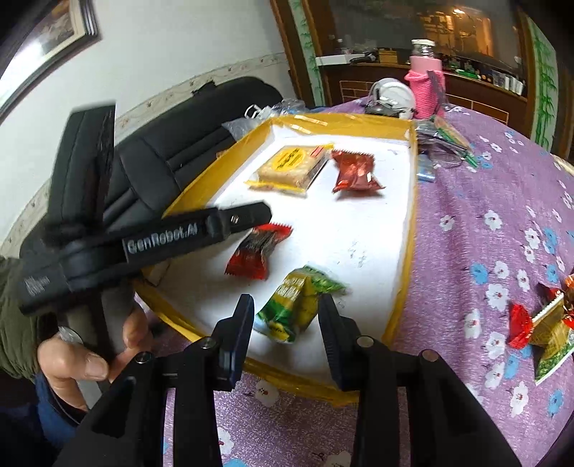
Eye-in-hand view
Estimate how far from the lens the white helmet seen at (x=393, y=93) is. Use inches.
Roughly 12.3 in

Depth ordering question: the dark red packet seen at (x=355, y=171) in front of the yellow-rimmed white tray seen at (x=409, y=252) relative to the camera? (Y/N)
N

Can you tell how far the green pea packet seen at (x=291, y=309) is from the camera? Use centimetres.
Roughly 12.7 cm

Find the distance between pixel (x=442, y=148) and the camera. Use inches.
Roughly 9.4 in

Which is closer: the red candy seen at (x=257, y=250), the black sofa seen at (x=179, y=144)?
The red candy

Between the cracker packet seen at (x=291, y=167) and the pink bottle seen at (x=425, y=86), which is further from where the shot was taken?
The pink bottle

